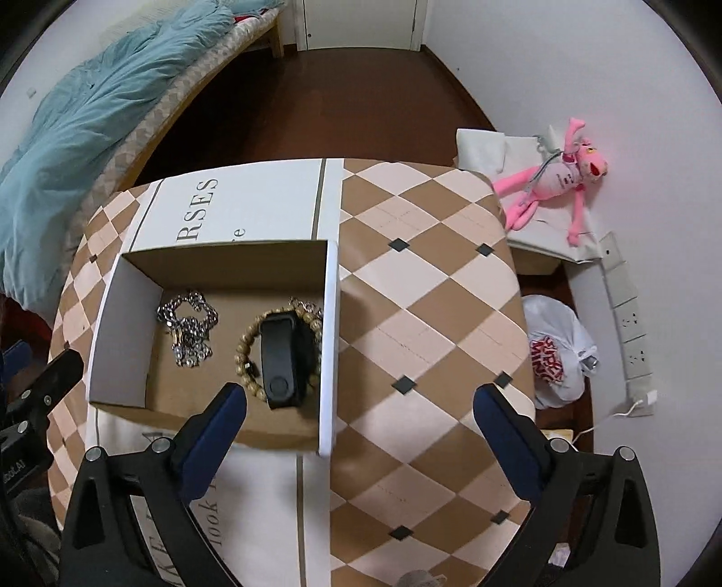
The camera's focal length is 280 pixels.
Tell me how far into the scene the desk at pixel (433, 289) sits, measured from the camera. roughly 23.0 cm
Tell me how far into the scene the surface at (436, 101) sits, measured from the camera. roughly 111.9 cm
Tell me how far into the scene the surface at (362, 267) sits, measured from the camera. roughly 23.6 cm
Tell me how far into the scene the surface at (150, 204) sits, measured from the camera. roughly 26.5 cm
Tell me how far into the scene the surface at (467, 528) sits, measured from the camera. roughly 15.8 cm
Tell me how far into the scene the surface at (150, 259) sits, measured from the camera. roughly 17.2 cm
